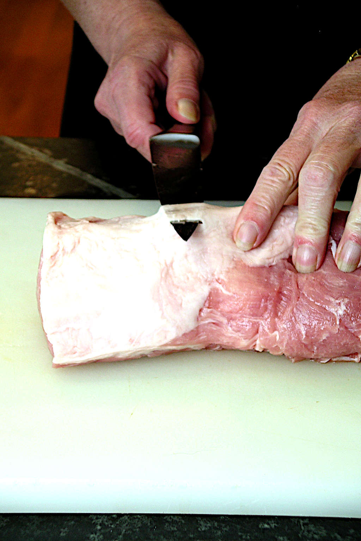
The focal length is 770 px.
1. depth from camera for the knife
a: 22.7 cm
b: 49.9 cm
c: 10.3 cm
b
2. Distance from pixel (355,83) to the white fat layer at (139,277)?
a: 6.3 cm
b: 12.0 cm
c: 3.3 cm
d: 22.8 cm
d
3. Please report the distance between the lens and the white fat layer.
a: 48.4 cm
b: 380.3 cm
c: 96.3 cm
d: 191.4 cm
a
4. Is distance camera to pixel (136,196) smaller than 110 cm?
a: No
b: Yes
b
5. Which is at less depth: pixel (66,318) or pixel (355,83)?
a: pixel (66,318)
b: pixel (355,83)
a
